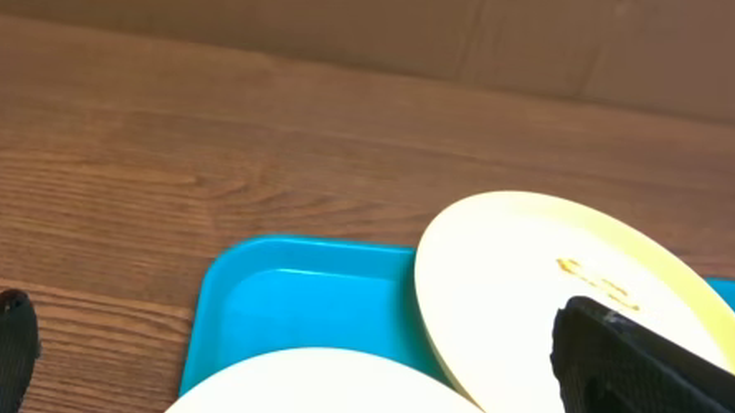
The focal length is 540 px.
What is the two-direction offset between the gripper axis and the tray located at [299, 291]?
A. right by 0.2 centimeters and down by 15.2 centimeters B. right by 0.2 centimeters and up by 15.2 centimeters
A. right by 0.2 centimeters and down by 15.2 centimeters
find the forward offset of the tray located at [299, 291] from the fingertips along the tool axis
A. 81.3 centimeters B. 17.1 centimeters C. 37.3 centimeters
B. 17.1 centimeters
